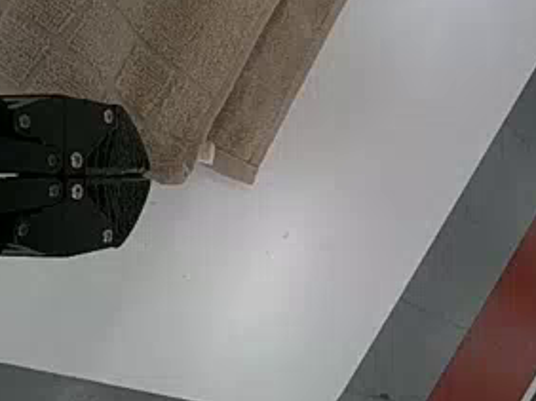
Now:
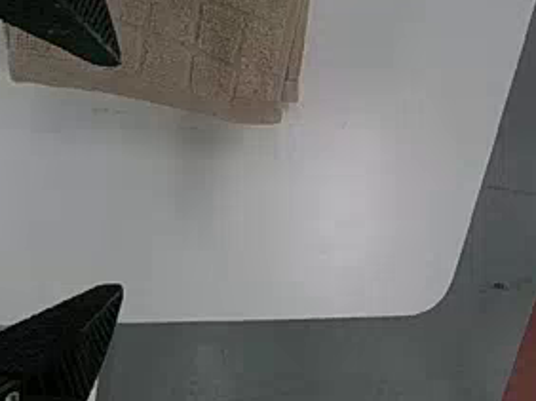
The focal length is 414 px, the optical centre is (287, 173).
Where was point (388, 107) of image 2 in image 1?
[331, 233]
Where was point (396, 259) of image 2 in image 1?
[298, 368]
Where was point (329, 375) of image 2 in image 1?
out of view
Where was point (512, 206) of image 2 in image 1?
[417, 322]
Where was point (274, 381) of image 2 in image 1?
out of view
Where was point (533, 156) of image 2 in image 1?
[446, 282]
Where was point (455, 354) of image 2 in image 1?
out of view
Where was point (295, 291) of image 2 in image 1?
[197, 377]
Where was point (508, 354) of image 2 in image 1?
out of view
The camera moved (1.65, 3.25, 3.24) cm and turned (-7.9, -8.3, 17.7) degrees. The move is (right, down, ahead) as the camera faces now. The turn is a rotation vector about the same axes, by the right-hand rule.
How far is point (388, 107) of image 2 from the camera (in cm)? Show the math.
Match in image 1: (331, 233)
Lens distortion: small
Without the rotation = (331, 233) rotated by (7.9, 8.3, -17.7) degrees = (399, 151)
Shift in y = 151 - 107 = 44 px
Pixels from centre = 151 - 173 = -22 px
Depth = (focal length · move down - pixels from centre · move ahead) / shift = (414 · 3.25 - (-22) · 3.24) / 44 = (1345.5 - (-71.28)) / 44 = 1416.78 / 44 = 32.2 cm
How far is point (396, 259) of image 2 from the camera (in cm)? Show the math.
Match in image 1: (298, 368)
Lens distortion: small
Without the rotation = (298, 368) rotated by (7.9, 8.3, -17.7) degrees = (405, 286)
Shift in y = 286 - 259 = 27 px
Pixels from centre = 286 - 173 = 113 px
Depth = (focal length · move down - pixels from centre · move ahead) / shift = (414 · 3.25 - 113 · 3.24) / 27 = (1345.5 - 366.12) / 27 = 979.38 / 27 = 36.3 cm
